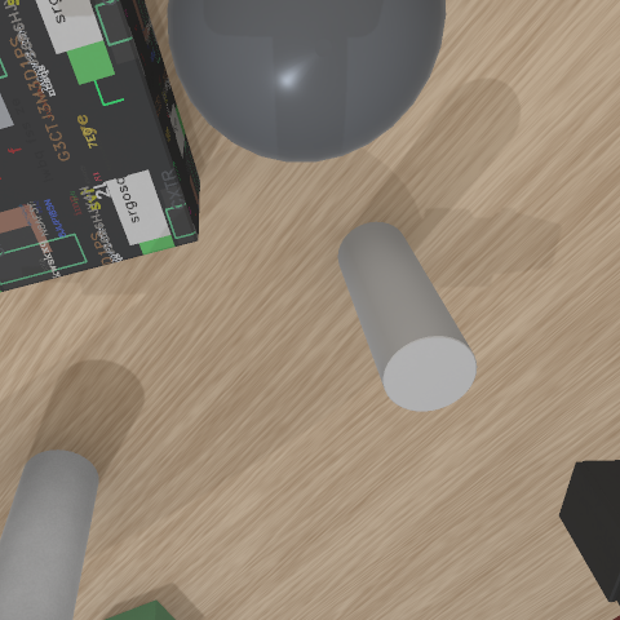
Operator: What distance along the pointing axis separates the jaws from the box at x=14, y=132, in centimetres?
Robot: 8.7 centimeters
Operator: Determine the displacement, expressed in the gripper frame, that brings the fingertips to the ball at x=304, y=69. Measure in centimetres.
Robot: right 1.6 centimeters, up 5.1 centimeters and forward 6.9 centimeters
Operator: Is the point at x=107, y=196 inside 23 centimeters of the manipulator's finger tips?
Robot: yes
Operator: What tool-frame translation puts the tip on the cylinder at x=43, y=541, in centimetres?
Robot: left 6.5 centimeters, down 11.2 centimeters and forward 9.0 centimeters
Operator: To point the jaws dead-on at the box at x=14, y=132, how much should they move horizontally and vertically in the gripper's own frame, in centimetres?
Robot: left 5.1 centimeters and up 3.4 centimeters
